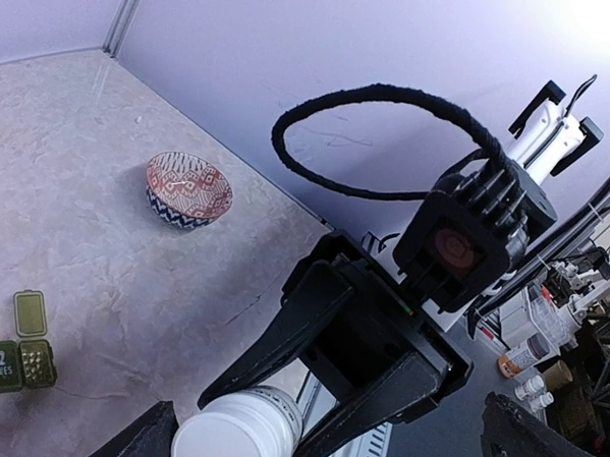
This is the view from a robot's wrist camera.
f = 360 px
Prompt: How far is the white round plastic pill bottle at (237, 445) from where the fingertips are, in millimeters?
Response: 27 mm.

